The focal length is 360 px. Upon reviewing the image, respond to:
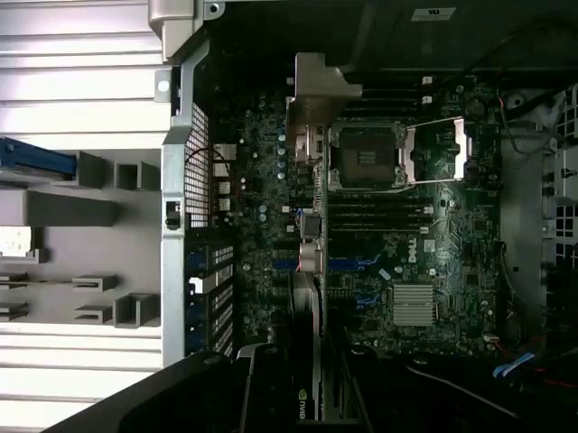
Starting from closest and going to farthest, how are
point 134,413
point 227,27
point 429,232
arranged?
point 134,413
point 227,27
point 429,232

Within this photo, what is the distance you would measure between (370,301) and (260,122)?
22.7cm

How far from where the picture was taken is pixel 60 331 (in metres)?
0.422

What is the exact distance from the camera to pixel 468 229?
14.69 inches

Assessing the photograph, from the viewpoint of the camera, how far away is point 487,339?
36.7 centimetres

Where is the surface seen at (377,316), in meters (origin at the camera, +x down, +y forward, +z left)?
(0.102, 0.379, -0.095)

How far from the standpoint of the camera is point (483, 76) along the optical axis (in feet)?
1.222

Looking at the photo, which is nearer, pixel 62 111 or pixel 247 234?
pixel 247 234

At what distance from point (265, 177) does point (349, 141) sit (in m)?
0.098

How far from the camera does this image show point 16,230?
403mm

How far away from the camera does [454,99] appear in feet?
1.229

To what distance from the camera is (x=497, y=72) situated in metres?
0.367

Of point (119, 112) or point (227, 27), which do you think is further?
point (119, 112)

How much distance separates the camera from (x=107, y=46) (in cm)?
42.0

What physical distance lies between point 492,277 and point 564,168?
0.131m

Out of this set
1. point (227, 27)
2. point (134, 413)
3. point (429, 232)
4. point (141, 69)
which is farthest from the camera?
point (141, 69)

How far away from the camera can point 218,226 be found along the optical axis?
0.367 meters

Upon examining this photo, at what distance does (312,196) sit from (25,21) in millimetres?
410

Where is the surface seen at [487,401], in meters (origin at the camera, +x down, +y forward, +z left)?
(0.041, 0.080, -0.046)

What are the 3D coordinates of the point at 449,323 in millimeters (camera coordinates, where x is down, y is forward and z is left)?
(109, 374, -171)

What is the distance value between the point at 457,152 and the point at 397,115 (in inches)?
2.90

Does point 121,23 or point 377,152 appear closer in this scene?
point 377,152

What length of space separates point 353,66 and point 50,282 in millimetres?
411
